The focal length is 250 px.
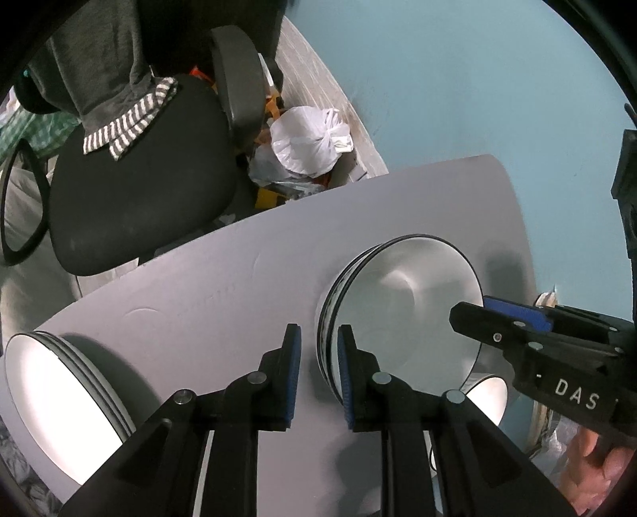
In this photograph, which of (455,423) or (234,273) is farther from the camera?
(234,273)

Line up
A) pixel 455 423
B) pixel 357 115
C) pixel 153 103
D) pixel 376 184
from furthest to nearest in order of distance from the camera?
1. pixel 357 115
2. pixel 153 103
3. pixel 376 184
4. pixel 455 423

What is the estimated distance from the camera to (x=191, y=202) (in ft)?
1.207

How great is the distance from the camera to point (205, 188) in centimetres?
37.2

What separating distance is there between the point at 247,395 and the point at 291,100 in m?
0.983

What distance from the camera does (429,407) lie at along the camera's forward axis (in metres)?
0.064

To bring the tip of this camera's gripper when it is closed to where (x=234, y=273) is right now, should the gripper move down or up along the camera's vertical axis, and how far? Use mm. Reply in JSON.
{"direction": "up", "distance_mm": 31}

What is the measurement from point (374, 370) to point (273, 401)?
37 millimetres

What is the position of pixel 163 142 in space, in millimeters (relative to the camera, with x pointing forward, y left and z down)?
(347, 289, -236)

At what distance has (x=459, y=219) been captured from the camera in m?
0.223

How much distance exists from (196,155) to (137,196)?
0.131 meters

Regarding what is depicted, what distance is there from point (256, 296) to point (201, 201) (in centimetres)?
29.0

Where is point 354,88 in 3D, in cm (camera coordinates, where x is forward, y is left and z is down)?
(45.8, -8.7, -42.4)

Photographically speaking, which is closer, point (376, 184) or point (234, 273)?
point (234, 273)

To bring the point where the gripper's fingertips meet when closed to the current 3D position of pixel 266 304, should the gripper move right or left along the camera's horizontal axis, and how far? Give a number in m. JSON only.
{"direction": "left", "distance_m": 0.037}

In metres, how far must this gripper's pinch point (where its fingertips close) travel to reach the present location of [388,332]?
0.052

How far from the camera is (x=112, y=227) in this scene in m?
0.321

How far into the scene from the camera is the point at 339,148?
528mm

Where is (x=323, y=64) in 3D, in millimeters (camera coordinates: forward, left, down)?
(496, -14, -556)

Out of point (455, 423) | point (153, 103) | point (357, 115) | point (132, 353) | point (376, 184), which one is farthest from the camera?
point (357, 115)

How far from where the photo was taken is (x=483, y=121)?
0.244 metres

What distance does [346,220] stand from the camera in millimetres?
191

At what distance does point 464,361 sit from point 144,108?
0.598 meters

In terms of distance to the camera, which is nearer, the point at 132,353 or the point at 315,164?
the point at 132,353

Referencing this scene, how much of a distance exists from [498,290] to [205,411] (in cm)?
30.9

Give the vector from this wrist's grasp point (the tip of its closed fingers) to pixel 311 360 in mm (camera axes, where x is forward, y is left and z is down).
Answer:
(50, 5, 36)

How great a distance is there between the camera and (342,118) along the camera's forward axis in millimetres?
524
